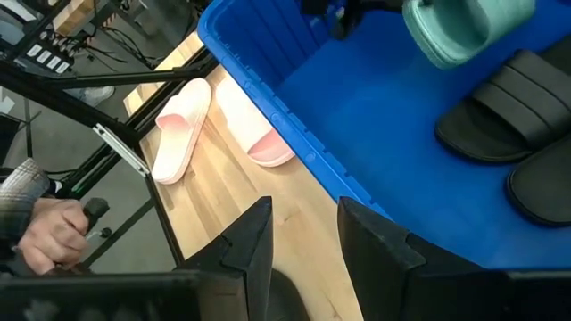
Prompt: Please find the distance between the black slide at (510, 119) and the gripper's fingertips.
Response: 0.34 meters

